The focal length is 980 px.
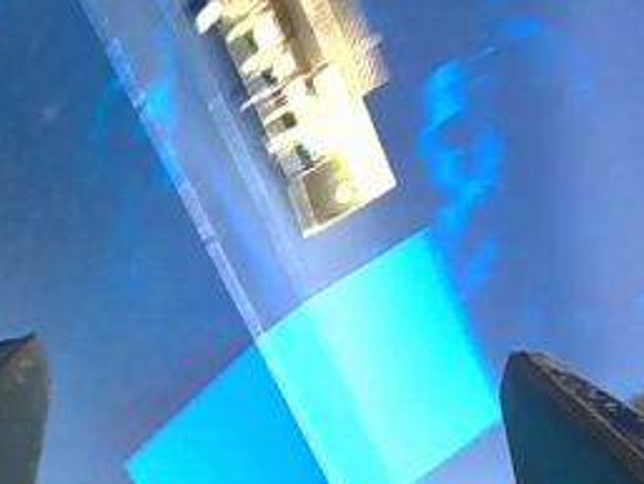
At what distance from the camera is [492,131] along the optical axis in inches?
11.61

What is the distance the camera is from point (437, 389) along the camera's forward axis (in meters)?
0.30

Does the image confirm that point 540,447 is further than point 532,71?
No

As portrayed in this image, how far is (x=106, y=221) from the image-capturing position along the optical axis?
9.55 inches

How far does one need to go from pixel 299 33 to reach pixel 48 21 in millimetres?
63

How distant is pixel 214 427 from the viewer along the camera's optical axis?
26.6 cm

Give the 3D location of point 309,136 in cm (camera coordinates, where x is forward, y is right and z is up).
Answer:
(26.3, -0.4, 2.8)

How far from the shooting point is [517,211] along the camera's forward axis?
305mm

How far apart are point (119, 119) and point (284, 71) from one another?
45 mm

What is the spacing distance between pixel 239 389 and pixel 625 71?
160 mm

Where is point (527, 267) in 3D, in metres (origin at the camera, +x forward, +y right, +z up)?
(0.310, 0.064, -0.008)

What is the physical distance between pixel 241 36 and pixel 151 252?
59 millimetres

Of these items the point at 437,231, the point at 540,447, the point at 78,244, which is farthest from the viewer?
the point at 437,231

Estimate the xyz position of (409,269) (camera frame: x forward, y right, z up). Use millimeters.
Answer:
(289, 26, -8)

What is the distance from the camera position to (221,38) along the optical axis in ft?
0.82

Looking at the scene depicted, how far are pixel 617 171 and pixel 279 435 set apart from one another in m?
0.14

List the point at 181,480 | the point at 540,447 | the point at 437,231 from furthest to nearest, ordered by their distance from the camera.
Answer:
the point at 437,231, the point at 181,480, the point at 540,447

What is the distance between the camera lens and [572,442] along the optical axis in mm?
119

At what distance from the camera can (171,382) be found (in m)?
0.26

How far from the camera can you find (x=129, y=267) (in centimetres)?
24.7

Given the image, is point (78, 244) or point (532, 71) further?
point (532, 71)

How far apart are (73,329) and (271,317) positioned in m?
0.06

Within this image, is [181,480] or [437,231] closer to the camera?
[181,480]
